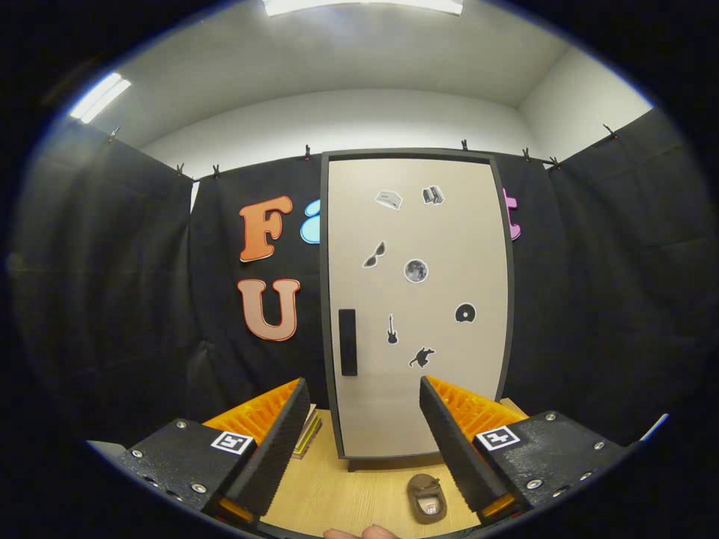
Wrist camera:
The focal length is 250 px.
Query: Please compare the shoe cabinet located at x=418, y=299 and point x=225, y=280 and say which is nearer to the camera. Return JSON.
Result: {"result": "shoe cabinet located at x=418, y=299"}
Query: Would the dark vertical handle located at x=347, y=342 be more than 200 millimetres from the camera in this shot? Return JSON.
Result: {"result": true}
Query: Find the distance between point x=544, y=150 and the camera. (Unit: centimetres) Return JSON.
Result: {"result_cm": 103.3}
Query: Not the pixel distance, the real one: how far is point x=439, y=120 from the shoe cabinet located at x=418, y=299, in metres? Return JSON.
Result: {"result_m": 1.385}
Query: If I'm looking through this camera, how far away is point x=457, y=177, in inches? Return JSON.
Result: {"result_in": 16.4}
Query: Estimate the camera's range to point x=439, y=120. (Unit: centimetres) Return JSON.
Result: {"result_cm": 116.4}
